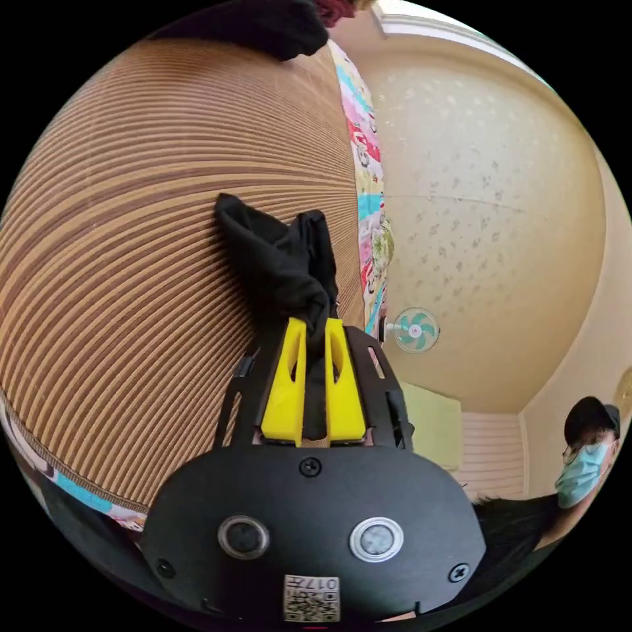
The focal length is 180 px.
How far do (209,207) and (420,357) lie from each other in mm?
2093

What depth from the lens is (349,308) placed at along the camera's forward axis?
611 mm

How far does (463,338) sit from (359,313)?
1408 millimetres

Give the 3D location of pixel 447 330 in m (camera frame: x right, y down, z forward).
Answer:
(1.193, 0.073, 1.484)

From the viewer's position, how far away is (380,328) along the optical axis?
142.9 cm

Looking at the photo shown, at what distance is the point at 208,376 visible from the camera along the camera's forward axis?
0.542 ft

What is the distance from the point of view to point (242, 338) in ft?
0.680

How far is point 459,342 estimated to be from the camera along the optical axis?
148.8 centimetres

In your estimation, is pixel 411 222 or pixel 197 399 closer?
pixel 197 399

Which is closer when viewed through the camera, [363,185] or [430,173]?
[363,185]

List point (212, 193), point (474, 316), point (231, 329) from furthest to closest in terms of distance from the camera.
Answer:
point (474, 316) > point (231, 329) > point (212, 193)

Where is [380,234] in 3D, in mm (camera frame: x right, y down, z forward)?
(363, -513, 985)

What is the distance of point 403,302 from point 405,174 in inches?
40.61

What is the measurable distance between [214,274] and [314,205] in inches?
9.76

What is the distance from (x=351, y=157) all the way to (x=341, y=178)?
161mm

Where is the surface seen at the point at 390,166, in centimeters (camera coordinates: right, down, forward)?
(48.8, -106.0, 93.8)

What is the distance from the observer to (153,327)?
111 millimetres

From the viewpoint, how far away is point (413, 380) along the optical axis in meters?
2.030

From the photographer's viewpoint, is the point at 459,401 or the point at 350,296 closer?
the point at 350,296

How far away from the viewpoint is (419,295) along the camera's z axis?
1.429 metres

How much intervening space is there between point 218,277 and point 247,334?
7.9 centimetres

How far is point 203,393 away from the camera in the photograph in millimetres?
159

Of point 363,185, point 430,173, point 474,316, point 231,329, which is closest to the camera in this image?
point 231,329
